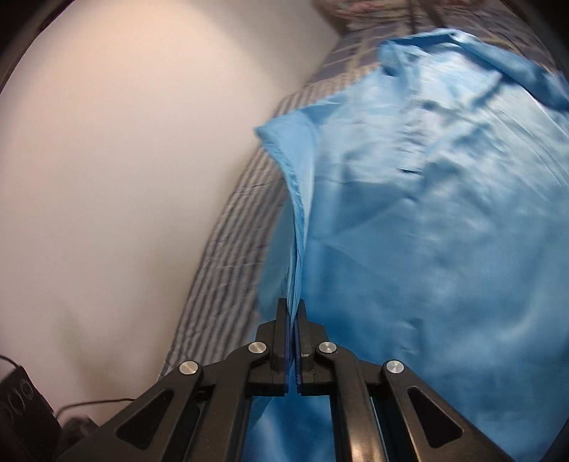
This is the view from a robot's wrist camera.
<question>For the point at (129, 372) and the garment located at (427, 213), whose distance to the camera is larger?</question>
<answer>point at (129, 372)</answer>
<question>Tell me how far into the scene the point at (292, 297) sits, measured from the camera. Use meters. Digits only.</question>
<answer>0.11</answer>
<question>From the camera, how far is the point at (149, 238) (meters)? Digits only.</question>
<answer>0.32</answer>
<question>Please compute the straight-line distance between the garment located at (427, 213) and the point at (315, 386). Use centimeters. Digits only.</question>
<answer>14</answer>
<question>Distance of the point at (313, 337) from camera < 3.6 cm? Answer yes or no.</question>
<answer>No.</answer>
